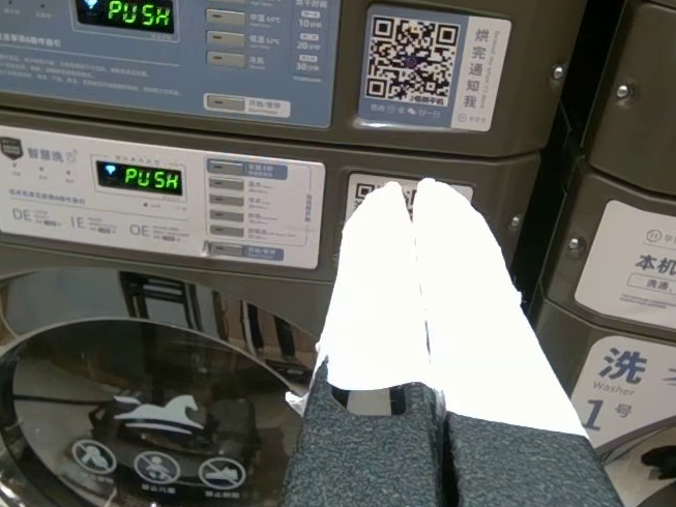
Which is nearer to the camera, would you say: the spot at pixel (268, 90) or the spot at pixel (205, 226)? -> The spot at pixel (268, 90).
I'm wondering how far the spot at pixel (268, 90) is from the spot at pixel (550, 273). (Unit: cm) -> 28.9 centimeters.
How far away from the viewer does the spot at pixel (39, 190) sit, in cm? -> 56.1 centimeters.
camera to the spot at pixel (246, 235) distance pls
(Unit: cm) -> 56.8 centimeters.
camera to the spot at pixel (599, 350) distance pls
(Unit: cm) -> 58.4 centimeters.
